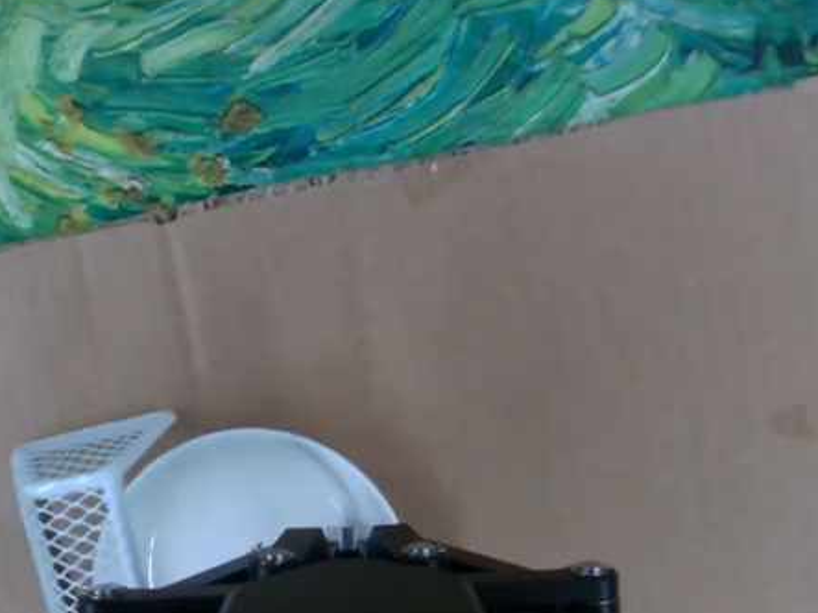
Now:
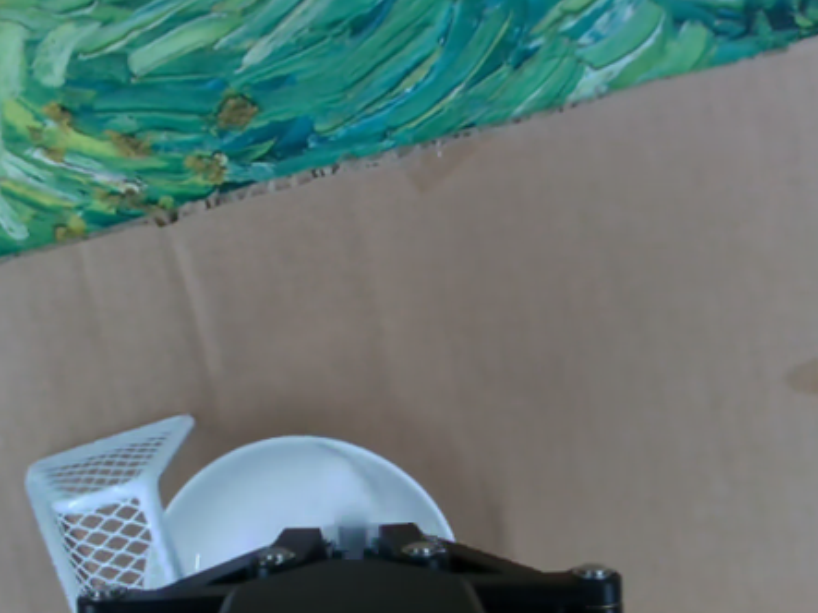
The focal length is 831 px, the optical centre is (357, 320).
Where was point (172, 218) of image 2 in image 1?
[171, 217]
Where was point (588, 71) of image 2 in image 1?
[590, 96]
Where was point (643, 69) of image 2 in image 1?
[646, 98]
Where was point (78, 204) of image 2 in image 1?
[83, 197]
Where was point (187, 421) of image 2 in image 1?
[168, 417]
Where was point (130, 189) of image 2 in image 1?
[133, 186]
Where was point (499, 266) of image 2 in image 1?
[489, 285]
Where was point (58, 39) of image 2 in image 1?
[74, 36]
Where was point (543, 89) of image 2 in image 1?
[545, 112]
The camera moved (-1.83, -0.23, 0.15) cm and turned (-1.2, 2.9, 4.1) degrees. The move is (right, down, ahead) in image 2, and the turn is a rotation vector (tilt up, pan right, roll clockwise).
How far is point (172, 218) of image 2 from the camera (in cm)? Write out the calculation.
In image 1: (171, 217)
Lens distortion: small
Corrected for the turn = (171, 217) rotated by (1.2, -2.9, -4.1) degrees = (118, 213)
Parallax in x = 118 - 172 = -54 px
Pixels from centre = 118 - 357 = -239 px
Depth = (focal length · move right - pixels from centre · move ahead) / parallax = (831 · (-1.83) - (-239) · 0.15) / (-54) = (-1520.73 - (-35.85)) / (-54) = -1484.88 / (-54) = 27.5 cm
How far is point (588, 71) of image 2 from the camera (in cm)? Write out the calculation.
In image 1: (590, 96)
Lens distortion: small
Corrected for the turn = (590, 96) rotated by (1.2, -2.9, -4.1) degrees = (529, 66)
Parallax in x = 529 - 588 = -59 px
Pixels from centre = 529 - 357 = 172 px
Depth = (focal length · move right - pixels from centre · move ahead) / parallax = (831 · (-1.83) - 172 · 0.15) / (-59) = (-1520.73 - 25.8) / (-59) = -1546.53 / (-59) = 26.2 cm
